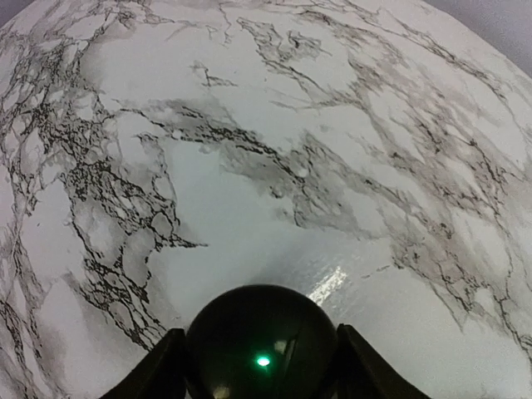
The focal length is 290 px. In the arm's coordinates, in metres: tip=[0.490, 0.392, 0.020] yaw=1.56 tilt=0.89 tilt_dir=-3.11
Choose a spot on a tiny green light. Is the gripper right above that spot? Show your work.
Tiny green light: at (263, 361)
Where the gripper would land: (262, 342)
Gap right in the picture ≈ 0.002 m
Gap up in the picture ≈ -0.004 m
Picture right, in the arm's axes = (cos(yaw), sin(yaw)) = (cos(1.56), sin(1.56)) = (0.011, 1.000)
Picture up, in the arm's axes = (-sin(yaw), cos(yaw)) = (-1.000, 0.011)
Move = gap right × picture right + gap up × picture up = 0.002 × (0.011, 1.000) + (-0.004) × (-1.000, 0.011) = (0.004, 0.002) m
New position = tip + move = (0.490, 0.392) + (0.004, 0.002) = (0.494, 0.394) m
Length of the move = √(0.004² + 0.002²) = 0.004 m
Lined up (within 0.02 m)? 0.004 < 0.02, so yes
